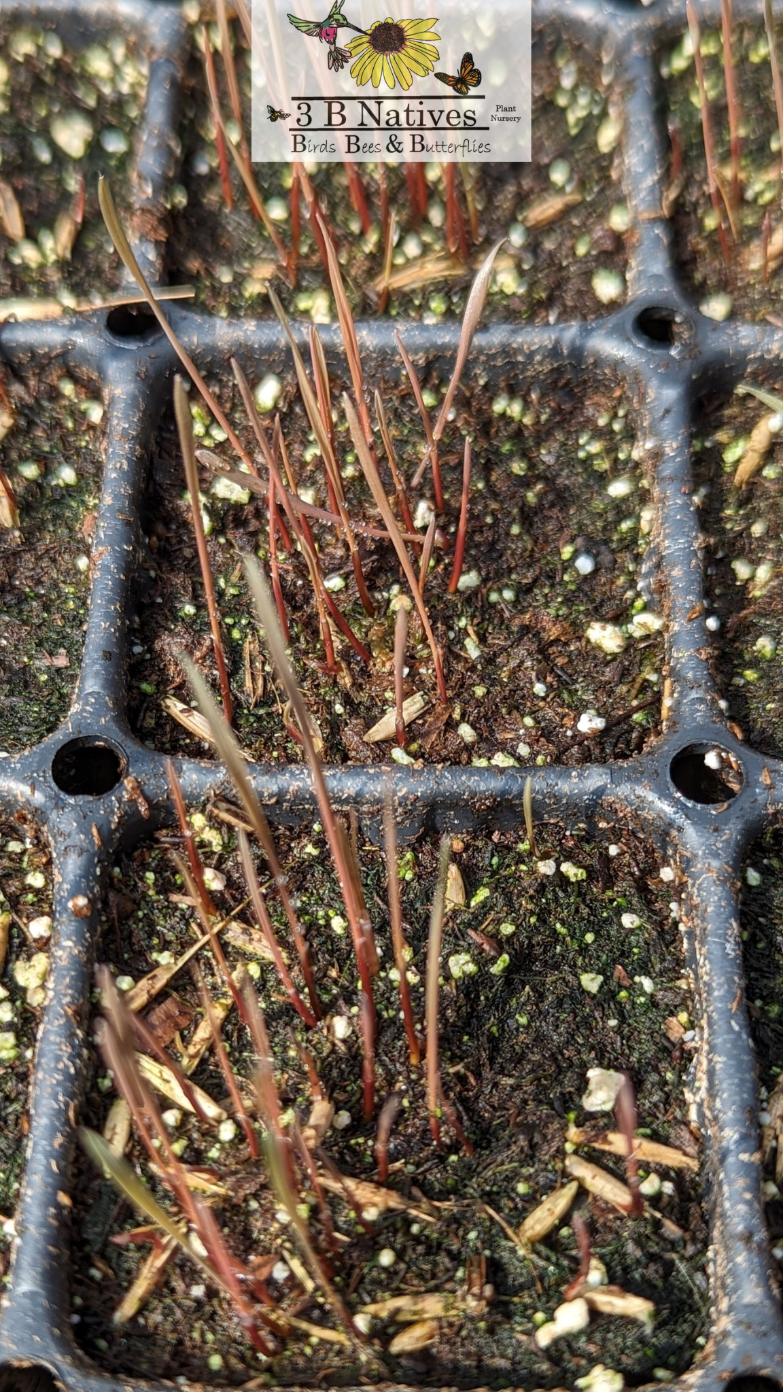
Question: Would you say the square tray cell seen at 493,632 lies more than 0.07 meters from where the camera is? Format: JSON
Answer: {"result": true}

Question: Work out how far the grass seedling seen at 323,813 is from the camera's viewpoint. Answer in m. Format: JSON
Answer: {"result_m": 0.124}

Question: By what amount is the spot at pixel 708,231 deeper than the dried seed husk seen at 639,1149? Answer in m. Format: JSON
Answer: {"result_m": 0.053}

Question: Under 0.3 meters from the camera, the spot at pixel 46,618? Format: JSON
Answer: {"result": true}

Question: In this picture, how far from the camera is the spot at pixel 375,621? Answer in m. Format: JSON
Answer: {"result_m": 0.171}

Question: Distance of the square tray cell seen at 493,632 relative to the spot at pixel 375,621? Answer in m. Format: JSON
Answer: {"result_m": 0.012}

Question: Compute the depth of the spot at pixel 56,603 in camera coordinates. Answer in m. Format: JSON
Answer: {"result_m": 0.173}

